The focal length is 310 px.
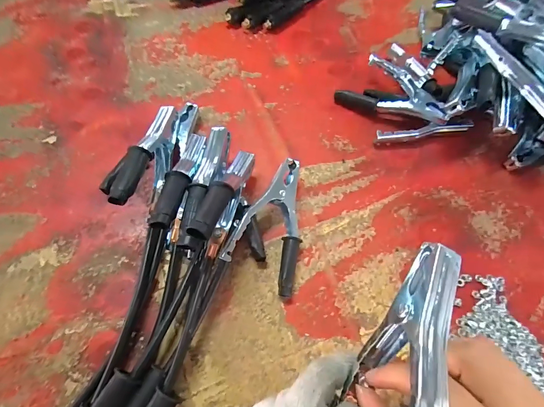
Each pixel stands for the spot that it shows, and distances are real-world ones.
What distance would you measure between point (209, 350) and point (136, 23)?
0.494 meters

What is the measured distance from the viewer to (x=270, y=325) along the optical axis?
0.311 m

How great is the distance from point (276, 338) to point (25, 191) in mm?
330

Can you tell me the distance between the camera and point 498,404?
0.156m

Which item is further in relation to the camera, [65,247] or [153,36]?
[153,36]

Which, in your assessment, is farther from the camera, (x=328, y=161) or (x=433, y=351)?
(x=328, y=161)

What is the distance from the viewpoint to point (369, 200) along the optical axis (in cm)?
38.0

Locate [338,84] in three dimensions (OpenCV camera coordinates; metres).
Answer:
(0.101, -0.180, 0.468)

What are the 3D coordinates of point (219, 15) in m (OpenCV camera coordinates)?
(-0.087, -0.310, 0.510)

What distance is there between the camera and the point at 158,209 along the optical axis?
28.0cm

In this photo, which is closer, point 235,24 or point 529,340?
point 529,340

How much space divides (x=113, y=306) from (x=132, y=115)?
0.248 m

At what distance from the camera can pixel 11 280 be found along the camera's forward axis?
0.318 m

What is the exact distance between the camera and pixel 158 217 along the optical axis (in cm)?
26.4

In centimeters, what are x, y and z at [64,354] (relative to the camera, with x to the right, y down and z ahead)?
(-19.4, 14.1, 29.1)

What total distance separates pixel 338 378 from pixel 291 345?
0.368 feet

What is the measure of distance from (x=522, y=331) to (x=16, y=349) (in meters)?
0.495

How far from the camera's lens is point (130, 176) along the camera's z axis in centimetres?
29.1

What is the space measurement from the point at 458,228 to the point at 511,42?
0.790 feet

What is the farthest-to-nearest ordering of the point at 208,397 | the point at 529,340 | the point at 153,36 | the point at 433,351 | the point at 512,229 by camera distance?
the point at 153,36 → the point at 512,229 → the point at 529,340 → the point at 208,397 → the point at 433,351

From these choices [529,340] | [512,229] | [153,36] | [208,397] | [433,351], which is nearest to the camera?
[433,351]

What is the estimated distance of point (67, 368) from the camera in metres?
0.286

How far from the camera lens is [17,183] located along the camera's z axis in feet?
1.197
